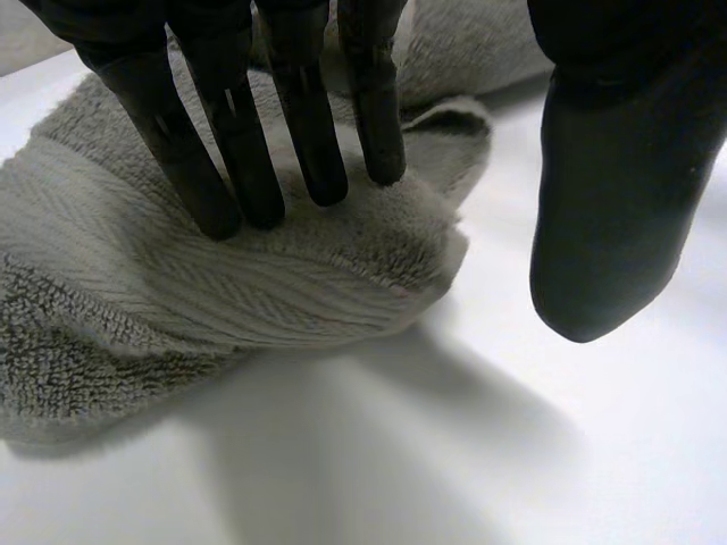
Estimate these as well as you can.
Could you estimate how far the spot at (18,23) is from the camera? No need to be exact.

Approx. 0.59 metres.

